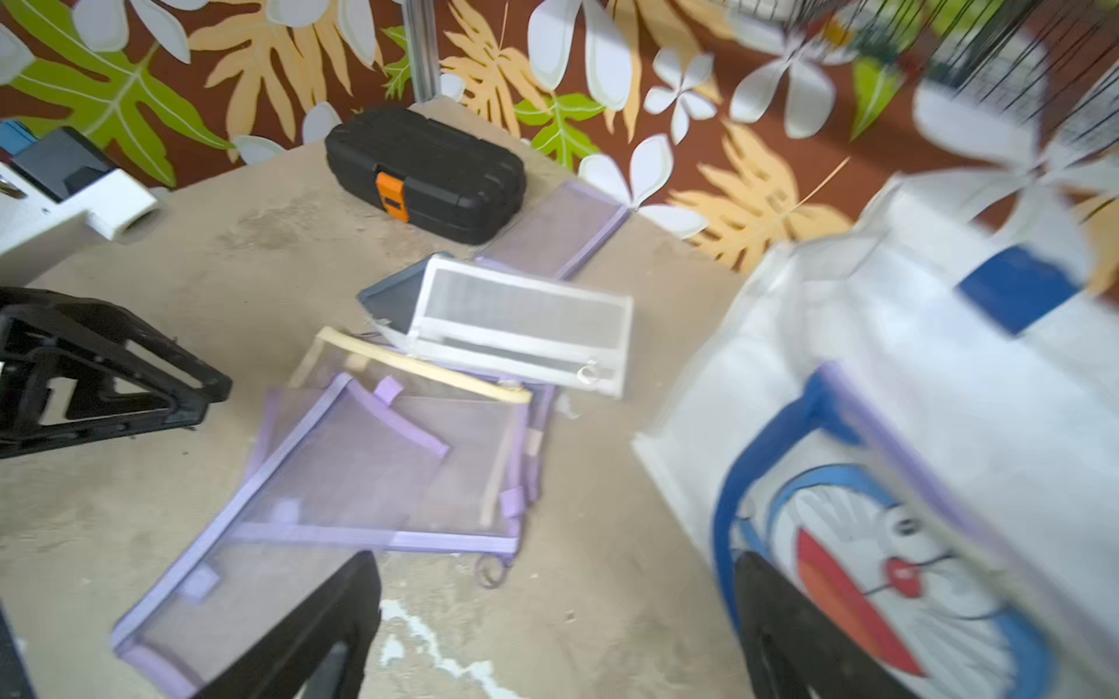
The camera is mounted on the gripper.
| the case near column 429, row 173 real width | 5.2 in |
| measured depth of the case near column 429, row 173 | 18.2 in |
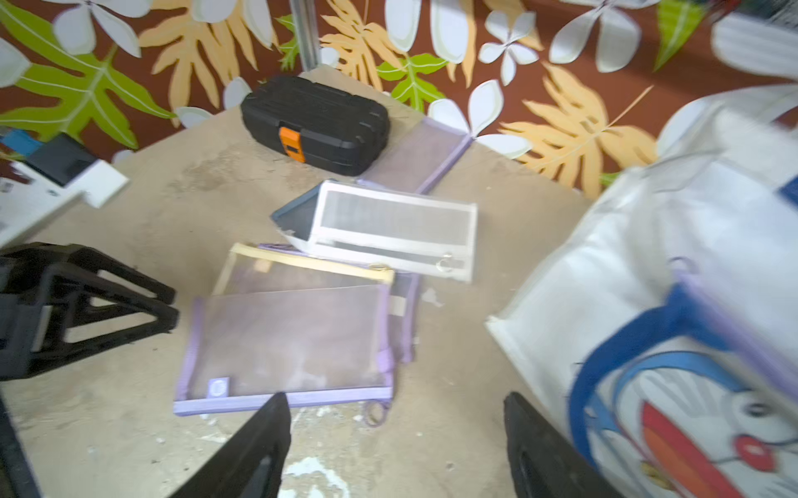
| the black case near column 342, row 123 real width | 5.6 in |
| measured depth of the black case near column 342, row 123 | 17.9 in |
